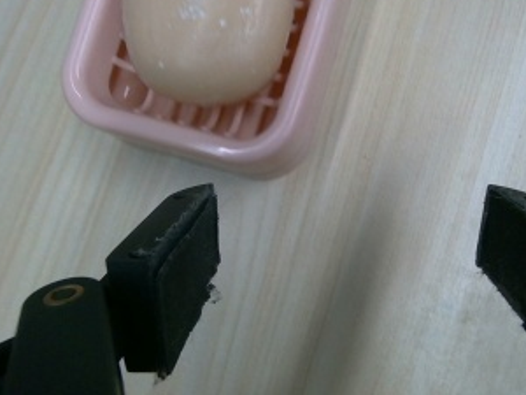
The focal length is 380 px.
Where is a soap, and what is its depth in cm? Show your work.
Location: (207, 21)
Edges: (125, 39), (286, 39)
Span in pixels = 286 - 125 = 161 px
Real span: about 5.2 cm
Distance = focal length * real span / span in pixels = 380 * 5.2 / 161 = 12.3 cm
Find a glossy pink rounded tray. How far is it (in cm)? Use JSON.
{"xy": [153, 123], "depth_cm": 12.5}
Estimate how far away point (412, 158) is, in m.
0.151
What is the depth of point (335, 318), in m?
0.146
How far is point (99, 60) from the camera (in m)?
0.134
